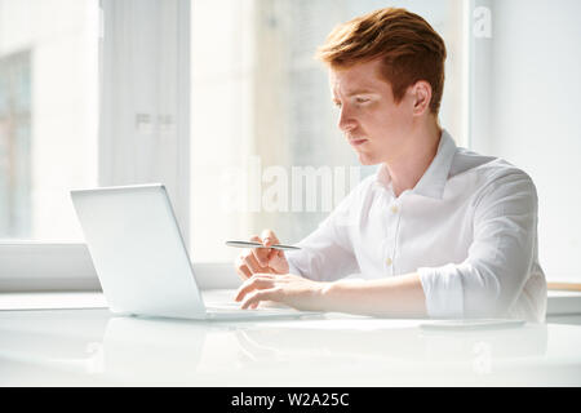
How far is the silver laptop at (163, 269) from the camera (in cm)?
233.8
